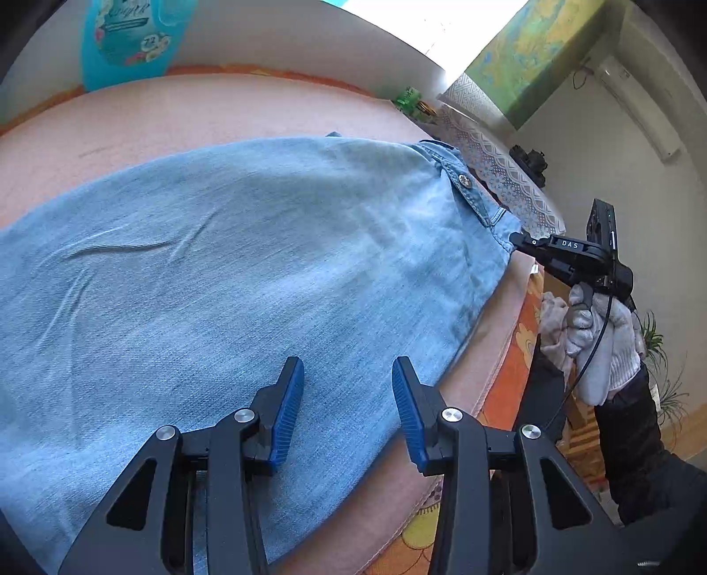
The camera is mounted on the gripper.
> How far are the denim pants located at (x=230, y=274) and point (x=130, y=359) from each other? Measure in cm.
Close to 6.3 cm.
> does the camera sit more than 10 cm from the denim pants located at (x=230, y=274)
Yes
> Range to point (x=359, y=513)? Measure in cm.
The depth is 10.2 cm.
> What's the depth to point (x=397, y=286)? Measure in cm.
Maybe 17.7 cm.
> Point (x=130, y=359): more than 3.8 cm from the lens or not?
Yes
